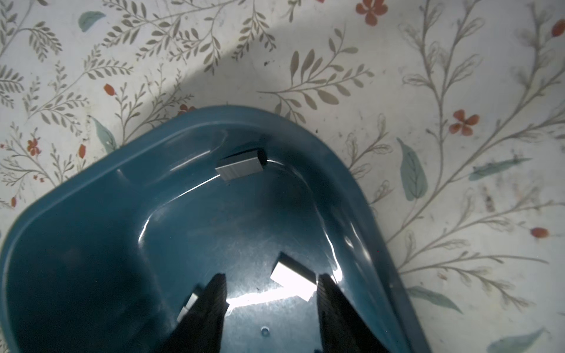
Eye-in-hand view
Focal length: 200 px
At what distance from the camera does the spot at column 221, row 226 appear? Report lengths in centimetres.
roughly 13.3 centimetres
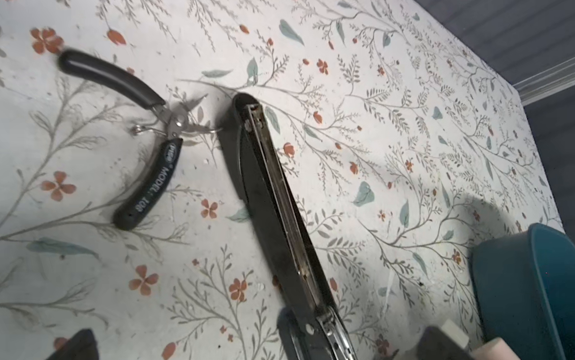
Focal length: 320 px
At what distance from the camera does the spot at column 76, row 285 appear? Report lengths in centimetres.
roughly 14.9 centimetres
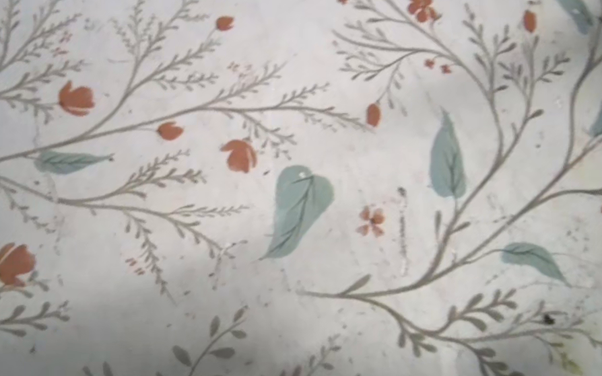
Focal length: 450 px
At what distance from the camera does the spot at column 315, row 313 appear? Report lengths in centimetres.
roughly 14.5 centimetres
